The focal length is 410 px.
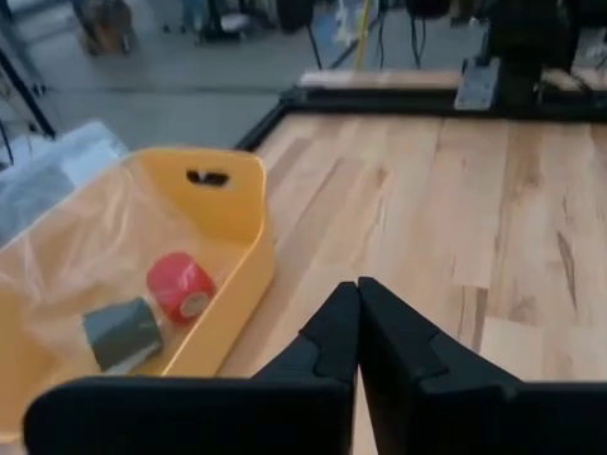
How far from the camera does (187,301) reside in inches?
14.89

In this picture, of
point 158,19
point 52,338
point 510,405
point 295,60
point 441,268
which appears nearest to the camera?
point 510,405

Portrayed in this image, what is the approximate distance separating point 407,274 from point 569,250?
15.5 centimetres

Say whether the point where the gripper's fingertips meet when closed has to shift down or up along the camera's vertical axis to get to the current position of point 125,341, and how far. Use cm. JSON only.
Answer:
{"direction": "down", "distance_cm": 7.4}

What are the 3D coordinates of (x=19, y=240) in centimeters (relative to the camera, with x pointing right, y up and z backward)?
(-23.6, -1.1, -34.7)

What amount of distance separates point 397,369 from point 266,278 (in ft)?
1.094

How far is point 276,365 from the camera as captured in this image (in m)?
0.063

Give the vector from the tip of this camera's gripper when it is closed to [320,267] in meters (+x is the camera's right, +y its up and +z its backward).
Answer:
(0.003, -0.021, -0.312)

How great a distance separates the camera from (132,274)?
0.396m

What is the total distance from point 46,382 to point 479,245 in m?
0.426

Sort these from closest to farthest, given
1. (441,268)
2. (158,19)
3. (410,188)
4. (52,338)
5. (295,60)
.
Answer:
(52,338) → (441,268) → (410,188) → (295,60) → (158,19)

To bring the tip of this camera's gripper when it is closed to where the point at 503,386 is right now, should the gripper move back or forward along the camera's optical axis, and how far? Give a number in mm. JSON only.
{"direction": "back", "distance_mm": 71}

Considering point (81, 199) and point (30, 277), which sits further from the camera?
point (81, 199)

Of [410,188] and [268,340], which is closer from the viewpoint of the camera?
[268,340]

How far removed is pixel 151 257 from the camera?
41.4 centimetres

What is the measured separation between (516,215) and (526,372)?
0.182 m

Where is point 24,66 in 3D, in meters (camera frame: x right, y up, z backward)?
(-2.391, 1.384, -3.593)

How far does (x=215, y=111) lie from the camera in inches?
111.08

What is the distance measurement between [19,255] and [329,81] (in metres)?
0.565

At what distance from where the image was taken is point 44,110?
3.399m

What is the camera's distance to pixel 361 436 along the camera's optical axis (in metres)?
0.290

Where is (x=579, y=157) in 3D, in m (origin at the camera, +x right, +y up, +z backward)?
(0.332, 0.084, -0.475)

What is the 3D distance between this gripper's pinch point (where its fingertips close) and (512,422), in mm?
73

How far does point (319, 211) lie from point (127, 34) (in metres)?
4.479

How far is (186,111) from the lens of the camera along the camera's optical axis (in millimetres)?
2901

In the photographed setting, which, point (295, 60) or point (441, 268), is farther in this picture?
point (295, 60)

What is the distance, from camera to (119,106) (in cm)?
318.8
